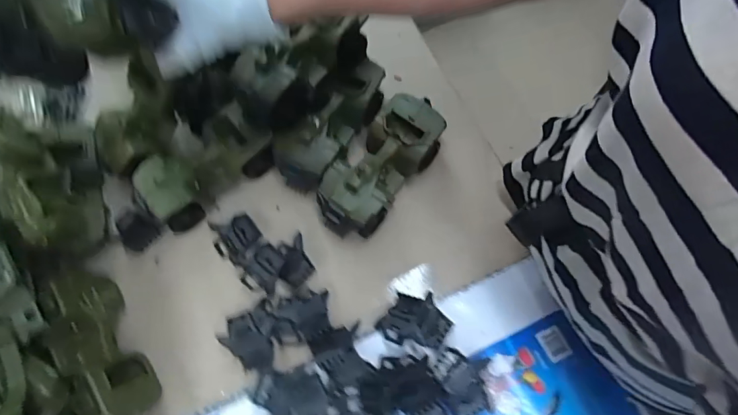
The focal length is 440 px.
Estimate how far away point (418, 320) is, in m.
0.495
